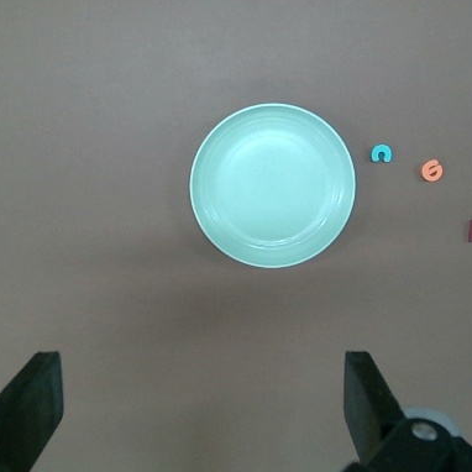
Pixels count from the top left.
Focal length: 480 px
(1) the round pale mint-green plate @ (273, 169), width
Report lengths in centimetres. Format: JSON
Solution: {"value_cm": 19.6}
